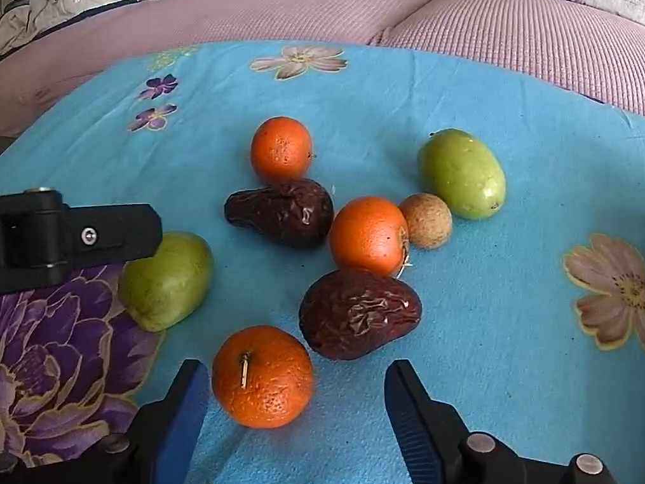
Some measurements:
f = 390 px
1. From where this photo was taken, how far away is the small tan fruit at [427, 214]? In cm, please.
16.4
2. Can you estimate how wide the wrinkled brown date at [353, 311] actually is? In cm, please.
4.2
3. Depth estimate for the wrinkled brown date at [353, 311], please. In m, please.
0.131
